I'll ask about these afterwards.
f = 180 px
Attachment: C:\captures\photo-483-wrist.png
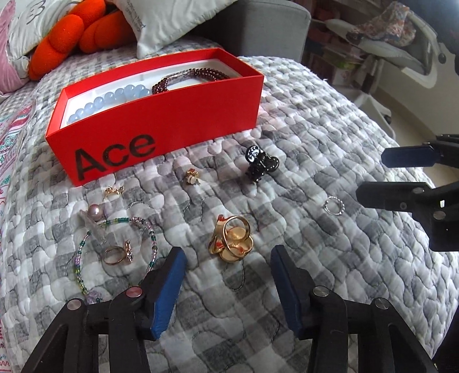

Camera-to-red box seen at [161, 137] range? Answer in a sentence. In this image, the depth of the red box seen at [161, 137] is roughly 16.1 centimetres.
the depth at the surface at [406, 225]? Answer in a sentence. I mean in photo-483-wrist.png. The camera sees the surface at [406, 225] at a depth of 14.3 centimetres.
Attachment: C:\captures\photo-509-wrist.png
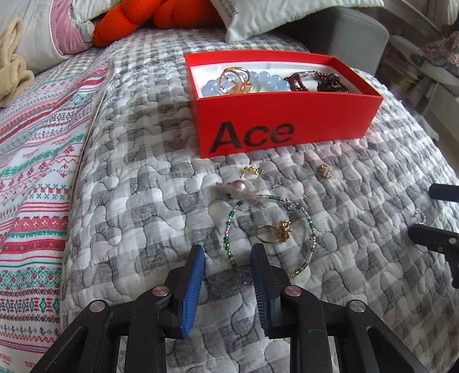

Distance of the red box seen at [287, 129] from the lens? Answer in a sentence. The red box seen at [287, 129] has a depth from the camera of 16.8 centimetres.
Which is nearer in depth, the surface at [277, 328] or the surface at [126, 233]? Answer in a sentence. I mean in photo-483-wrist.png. Between the surface at [277, 328] and the surface at [126, 233], the lens is nearest to the surface at [277, 328].
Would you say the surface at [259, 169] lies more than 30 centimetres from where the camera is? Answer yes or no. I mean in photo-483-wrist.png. no
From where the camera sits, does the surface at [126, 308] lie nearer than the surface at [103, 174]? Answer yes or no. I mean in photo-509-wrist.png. yes
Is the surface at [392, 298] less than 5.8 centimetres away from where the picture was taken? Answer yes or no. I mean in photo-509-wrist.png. no
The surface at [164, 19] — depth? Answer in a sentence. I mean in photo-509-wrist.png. Along the camera's viewing axis, the surface at [164, 19] is 46.4 centimetres out.
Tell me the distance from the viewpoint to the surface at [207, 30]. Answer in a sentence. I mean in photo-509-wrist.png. From the lens, the surface at [207, 30] is about 46.3 centimetres away.
